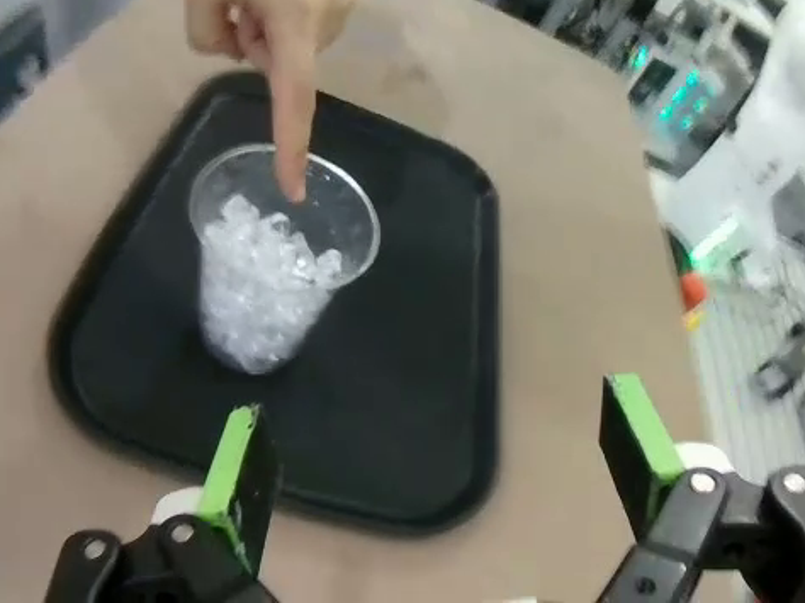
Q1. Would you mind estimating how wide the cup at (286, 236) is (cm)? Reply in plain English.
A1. I'd say 8.5 cm.

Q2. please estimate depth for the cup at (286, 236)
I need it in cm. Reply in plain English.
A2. Looks like 31.8 cm.

